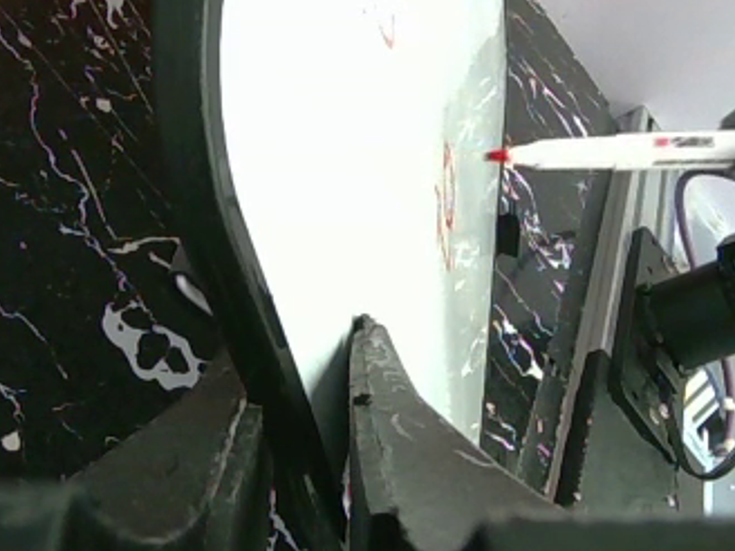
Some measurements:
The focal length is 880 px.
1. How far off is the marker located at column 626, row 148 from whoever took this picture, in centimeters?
24 cm
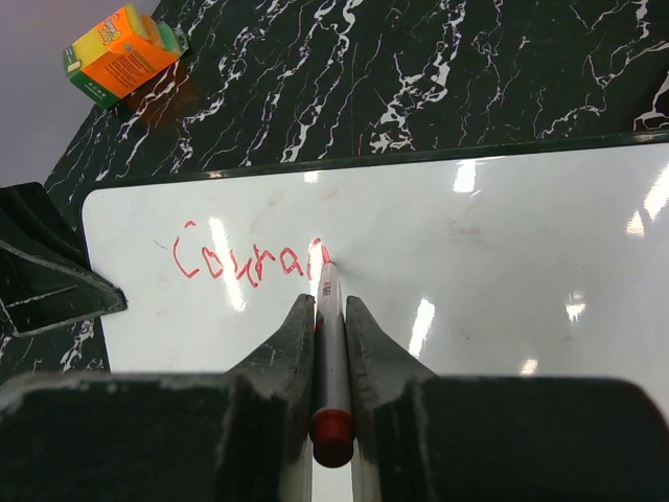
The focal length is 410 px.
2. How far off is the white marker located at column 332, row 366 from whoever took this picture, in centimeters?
10 cm
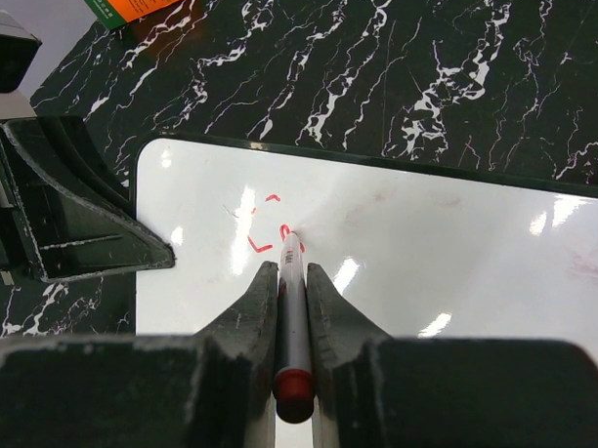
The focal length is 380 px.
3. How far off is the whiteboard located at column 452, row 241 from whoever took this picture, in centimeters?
19 cm
